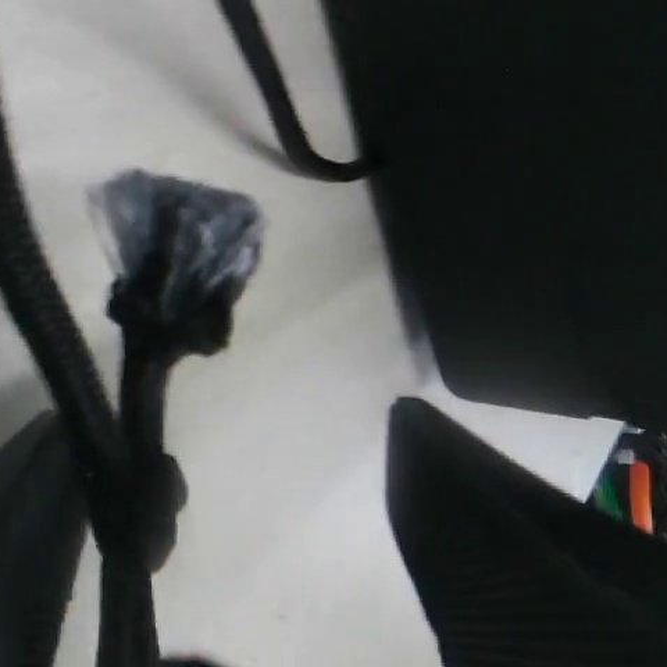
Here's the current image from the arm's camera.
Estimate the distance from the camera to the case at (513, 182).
22.8 cm.
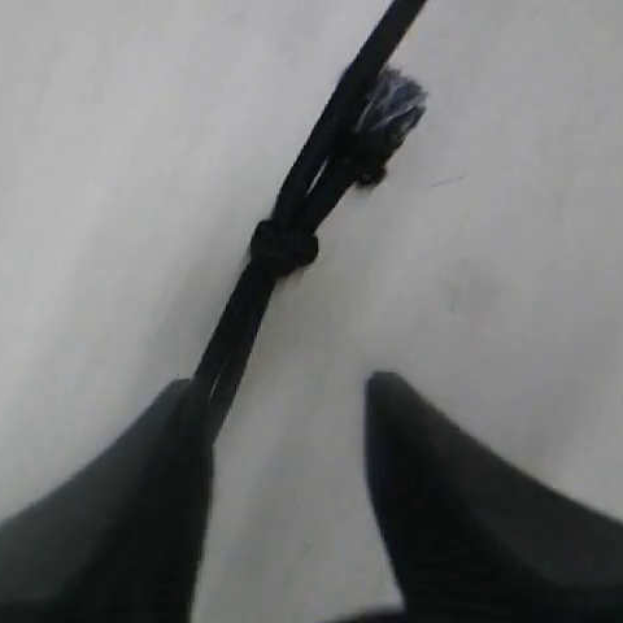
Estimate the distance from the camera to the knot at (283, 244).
18.7 cm.
